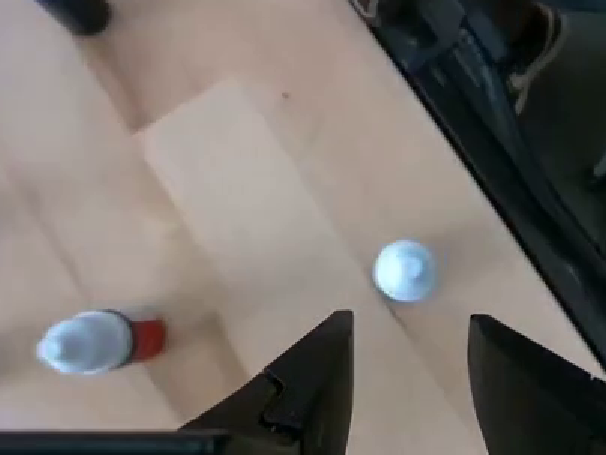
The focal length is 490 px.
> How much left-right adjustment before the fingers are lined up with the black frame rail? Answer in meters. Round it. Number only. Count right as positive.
0.04
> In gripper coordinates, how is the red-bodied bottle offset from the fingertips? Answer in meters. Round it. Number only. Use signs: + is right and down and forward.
-0.09, 0.01, 0.02
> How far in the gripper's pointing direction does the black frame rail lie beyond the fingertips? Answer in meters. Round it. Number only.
0.07
